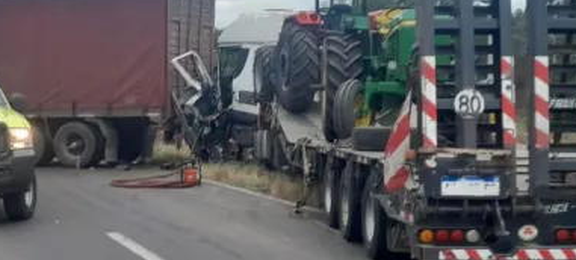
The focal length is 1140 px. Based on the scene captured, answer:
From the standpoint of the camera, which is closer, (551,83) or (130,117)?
(551,83)

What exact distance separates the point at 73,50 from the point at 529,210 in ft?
55.9

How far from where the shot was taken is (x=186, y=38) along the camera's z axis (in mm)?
24911

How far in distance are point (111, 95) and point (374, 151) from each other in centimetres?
1368

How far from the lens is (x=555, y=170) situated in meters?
8.94

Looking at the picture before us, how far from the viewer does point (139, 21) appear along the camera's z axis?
78.5ft

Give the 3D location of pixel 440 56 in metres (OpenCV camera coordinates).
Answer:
(1.24, -0.59, 9.28)

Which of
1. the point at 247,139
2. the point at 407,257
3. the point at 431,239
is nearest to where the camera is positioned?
the point at 431,239

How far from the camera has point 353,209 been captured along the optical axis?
12.3 m

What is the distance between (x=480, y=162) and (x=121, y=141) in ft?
57.1

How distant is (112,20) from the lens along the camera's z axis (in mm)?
24131

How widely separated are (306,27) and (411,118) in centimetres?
664

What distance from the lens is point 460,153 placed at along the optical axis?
8785 millimetres

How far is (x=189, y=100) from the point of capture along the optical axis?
80.2ft

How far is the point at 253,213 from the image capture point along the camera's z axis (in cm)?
1540

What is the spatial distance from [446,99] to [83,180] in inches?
525

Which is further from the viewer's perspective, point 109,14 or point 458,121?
point 109,14

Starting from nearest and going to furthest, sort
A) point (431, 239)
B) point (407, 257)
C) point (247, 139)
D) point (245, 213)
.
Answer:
point (431, 239)
point (407, 257)
point (245, 213)
point (247, 139)

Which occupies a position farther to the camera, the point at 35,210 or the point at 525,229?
the point at 35,210

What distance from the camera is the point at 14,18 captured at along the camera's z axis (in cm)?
2476

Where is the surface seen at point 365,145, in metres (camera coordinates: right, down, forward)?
(0.79, 0.16, 11.69)

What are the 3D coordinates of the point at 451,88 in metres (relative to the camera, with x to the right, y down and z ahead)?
(1.32, -0.33, 9.25)

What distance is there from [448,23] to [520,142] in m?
1.79
